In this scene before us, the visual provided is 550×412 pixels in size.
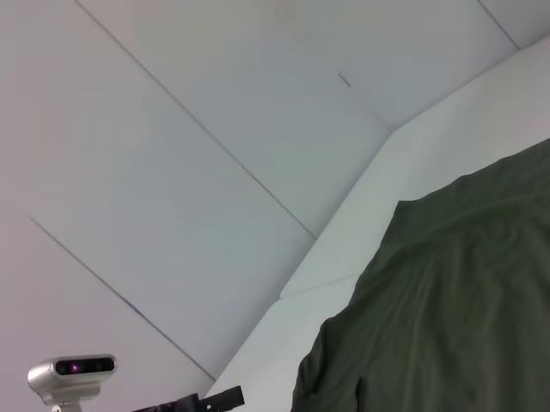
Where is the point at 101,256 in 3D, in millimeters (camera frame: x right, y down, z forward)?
(-335, 90, 985)

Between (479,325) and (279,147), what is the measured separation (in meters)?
0.80

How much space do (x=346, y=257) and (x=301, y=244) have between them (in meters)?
0.27

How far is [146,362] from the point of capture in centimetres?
97.9

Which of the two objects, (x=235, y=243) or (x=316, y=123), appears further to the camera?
(x=316, y=123)

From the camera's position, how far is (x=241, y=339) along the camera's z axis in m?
1.07

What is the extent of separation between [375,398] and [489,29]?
34.38 inches

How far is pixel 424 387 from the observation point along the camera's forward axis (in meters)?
0.48

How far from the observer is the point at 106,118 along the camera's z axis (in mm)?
1030

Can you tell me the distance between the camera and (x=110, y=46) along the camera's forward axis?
1.05m

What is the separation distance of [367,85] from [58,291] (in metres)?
0.88

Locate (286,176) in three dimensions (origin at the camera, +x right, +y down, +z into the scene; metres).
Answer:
(0.016, -0.076, 1.220)

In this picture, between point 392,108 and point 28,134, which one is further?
point 392,108

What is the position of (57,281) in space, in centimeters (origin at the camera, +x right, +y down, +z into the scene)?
(-39.8, 13.1, 94.0)

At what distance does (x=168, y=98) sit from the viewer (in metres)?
1.10

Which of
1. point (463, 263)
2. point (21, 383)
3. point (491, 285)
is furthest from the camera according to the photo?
point (21, 383)

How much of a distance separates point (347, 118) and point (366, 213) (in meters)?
0.39

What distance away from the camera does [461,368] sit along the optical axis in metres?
0.46

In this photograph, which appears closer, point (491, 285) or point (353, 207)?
point (491, 285)

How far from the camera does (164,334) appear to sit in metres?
1.01

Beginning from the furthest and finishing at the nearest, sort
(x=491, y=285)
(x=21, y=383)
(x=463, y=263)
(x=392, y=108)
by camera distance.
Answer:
(x=392, y=108) → (x=21, y=383) → (x=463, y=263) → (x=491, y=285)

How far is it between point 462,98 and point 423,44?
6.48 inches

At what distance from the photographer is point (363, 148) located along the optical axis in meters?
1.36
